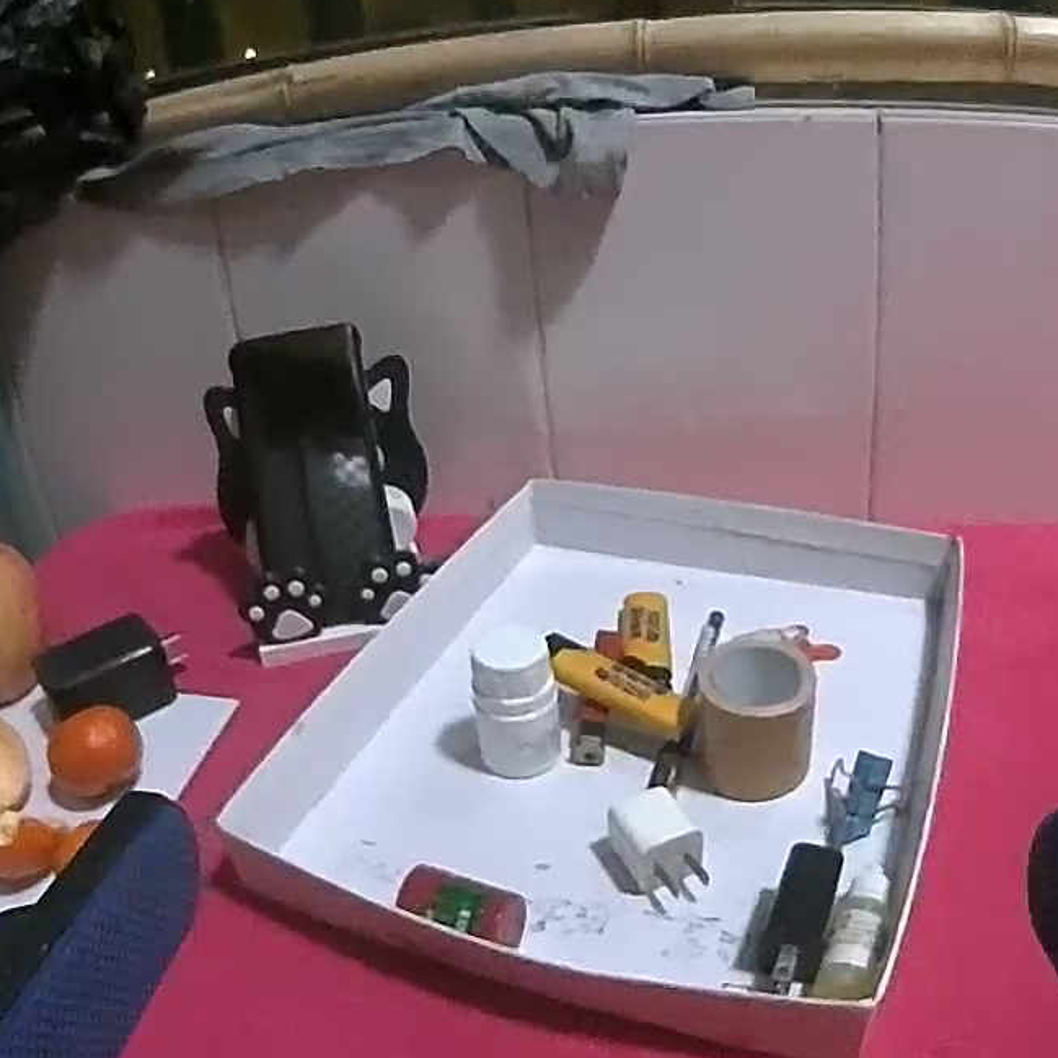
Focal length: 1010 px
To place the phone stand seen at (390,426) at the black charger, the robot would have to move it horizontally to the left in the image.
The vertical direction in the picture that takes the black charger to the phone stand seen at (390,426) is up.
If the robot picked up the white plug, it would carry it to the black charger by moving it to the left in the frame.
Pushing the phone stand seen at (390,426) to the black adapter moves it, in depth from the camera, closer
